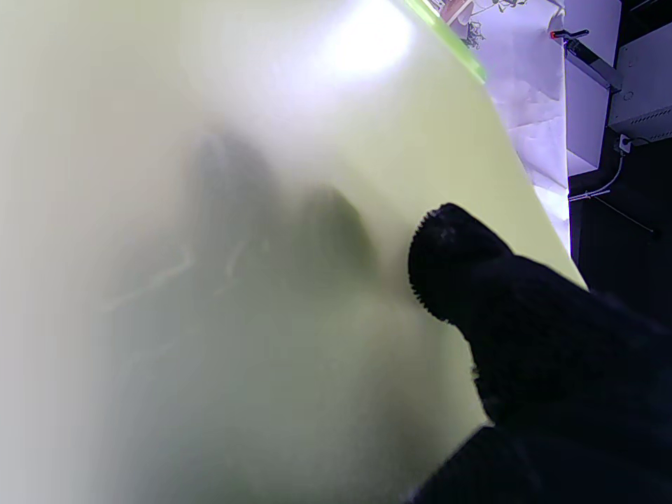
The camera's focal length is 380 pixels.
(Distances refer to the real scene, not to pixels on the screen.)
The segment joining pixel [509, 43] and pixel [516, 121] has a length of 0.25 meters.
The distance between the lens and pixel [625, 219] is 2.11 meters.
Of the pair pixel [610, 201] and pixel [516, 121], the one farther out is pixel [610, 201].
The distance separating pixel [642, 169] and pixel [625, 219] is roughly 0.30 meters.
